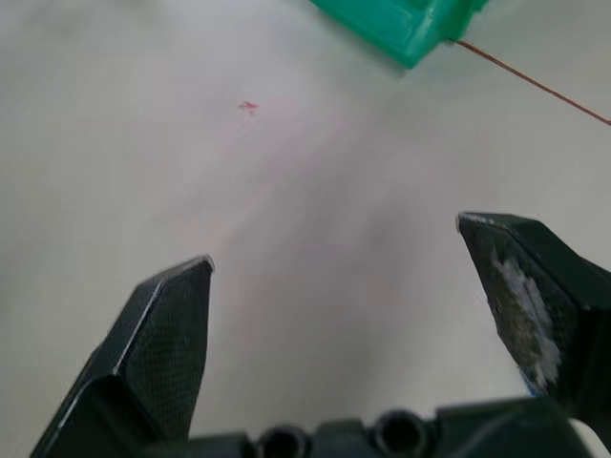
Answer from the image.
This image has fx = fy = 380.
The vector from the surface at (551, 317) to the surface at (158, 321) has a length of 7cm.
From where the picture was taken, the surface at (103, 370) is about 6cm away.
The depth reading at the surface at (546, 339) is 7cm.
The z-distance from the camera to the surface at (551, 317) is 6cm.
